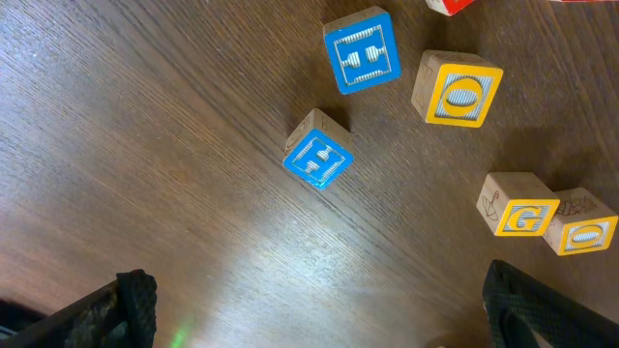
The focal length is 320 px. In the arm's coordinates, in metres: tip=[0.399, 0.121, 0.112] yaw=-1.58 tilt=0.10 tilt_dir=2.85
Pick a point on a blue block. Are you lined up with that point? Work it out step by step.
Blue block: at (319, 159)
Spot straight below the gripper: (314, 149)
Gap right in the image ~ 0.003 m
Gap up in the image ~ -0.006 m
Image right, in the arm's axes = (cos(yaw), sin(yaw)) = (cos(-1.58), sin(-1.58)) = (-0.009, -1.000)
Image up, in the arm's axes = (-sin(yaw), cos(yaw)) = (1.000, -0.009)
Move = gap right * image right + gap up * image up = 0.003 * (-0.009, -1.000) + (-0.006) * (1.000, -0.009) = (-0.006, -0.003) m
Target = tip + move = (0.399, 0.121) + (-0.006, -0.003) = (0.393, 0.118) m
Length of the move = sqrt((-0.006)**2 + (-0.003)**2) = 0.007 m
Lined up (within 0.02 m)? 0.007 < 0.02, so yes
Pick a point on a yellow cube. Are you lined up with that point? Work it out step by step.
Yellow cube: at (581, 228)
Spot straight below the gripper: (314, 149)
Gap right in the image ~ 0.169 m
Gap up in the image ~ -0.051 m
Image right, in the arm's axes = (cos(yaw), sin(yaw)) = (cos(-1.58), sin(-1.58)) = (-0.009, -1.000)
Image up, in the arm's axes = (-sin(yaw), cos(yaw)) = (1.000, -0.009)
Move = gap right * image right + gap up * image up = 0.169 * (-0.009, -1.000) + (-0.051) * (1.000, -0.009) = (-0.053, -0.169) m
Target = tip + move = (0.399, 0.121) + (-0.053, -0.169) = (0.346, -0.048) m
Length of the move = sqrt((-0.053)**2 + (-0.169)**2) = 0.177 m
Lined up (within 0.02 m)? 0.177 >= 0.02, so no
